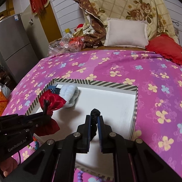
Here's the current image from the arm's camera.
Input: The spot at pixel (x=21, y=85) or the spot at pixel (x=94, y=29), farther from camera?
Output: spot at pixel (x=94, y=29)
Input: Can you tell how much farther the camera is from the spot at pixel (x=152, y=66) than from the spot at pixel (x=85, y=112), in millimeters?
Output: 78
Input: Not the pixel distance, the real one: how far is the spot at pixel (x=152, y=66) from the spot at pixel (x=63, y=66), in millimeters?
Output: 495
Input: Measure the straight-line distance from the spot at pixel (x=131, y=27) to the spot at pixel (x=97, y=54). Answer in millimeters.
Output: 492
